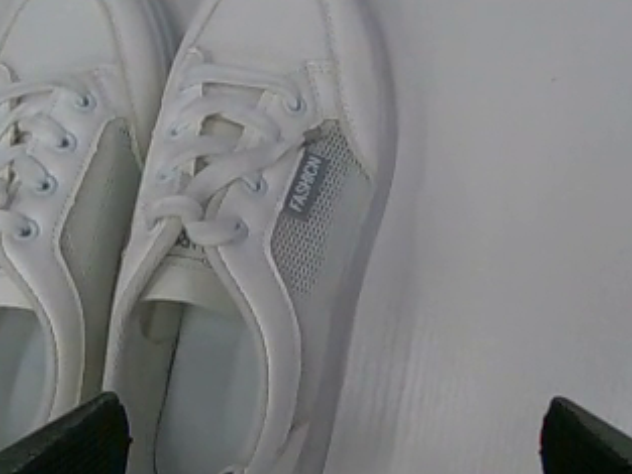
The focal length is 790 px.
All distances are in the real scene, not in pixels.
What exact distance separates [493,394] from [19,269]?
0.591 ft

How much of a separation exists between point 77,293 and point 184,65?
0.309 feet

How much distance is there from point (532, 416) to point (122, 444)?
0.647ft

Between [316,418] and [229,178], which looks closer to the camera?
[229,178]

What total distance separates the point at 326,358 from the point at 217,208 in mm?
73

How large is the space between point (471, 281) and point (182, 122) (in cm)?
12.7

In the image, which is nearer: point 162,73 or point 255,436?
point 255,436

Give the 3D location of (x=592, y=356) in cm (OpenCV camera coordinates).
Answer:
(10.8, 4.6, 30.1)

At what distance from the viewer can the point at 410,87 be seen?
338 mm

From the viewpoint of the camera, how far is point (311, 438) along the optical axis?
0.297 metres

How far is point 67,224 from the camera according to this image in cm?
27.6

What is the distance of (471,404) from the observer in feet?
1.002

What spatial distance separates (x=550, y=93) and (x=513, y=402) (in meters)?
0.127

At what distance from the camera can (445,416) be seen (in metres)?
0.306

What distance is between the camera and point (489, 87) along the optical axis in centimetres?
33.2

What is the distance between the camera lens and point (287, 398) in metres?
0.256

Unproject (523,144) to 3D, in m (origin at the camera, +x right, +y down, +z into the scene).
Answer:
(0.085, -0.037, 0.324)

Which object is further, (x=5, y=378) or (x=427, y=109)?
(x=427, y=109)

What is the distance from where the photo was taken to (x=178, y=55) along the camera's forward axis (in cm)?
31.8

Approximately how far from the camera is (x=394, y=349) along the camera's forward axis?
12.43 inches

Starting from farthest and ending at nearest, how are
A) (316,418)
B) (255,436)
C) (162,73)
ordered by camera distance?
1. (162,73)
2. (316,418)
3. (255,436)

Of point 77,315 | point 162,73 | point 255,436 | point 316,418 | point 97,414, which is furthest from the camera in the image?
point 162,73

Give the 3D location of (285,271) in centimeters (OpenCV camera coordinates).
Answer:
(-1.0, 1.2, 26.6)
